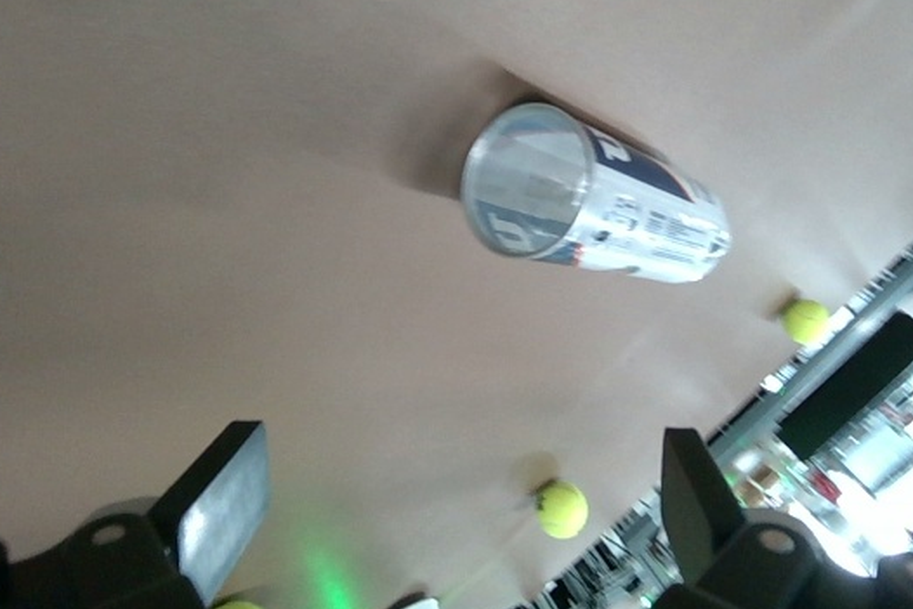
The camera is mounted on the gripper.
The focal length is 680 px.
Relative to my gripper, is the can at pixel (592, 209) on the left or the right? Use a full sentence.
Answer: The can at pixel (592, 209) is positioned to the gripper's right.
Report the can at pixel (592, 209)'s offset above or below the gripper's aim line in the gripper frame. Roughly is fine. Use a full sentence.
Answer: In the wrist view, the vertical jog that puts the tool tip in line with the can at pixel (592, 209) is 5 cm up.
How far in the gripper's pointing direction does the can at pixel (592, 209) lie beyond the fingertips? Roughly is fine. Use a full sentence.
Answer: Along where the gripper points, the separation between its tips and the can at pixel (592, 209) is 15 cm.
